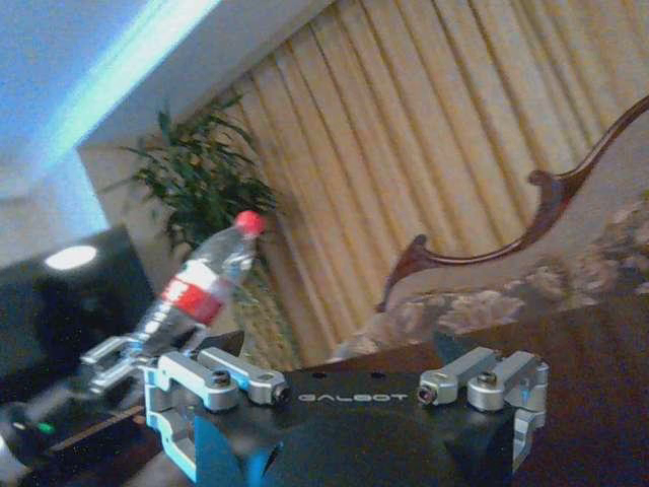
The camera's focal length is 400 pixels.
camera-nearest of pixel 55,235 and pixel 471,67 = pixel 471,67
camera-nearest of pixel 111,211 and pixel 268,293 = pixel 268,293
camera-nearest of pixel 60,225 and pixel 114,21 = pixel 114,21
pixel 83,249 distance from viewpoint (metres) = 2.32
straight-line distance pixel 60,225 to pixel 114,21 (metres) = 1.58
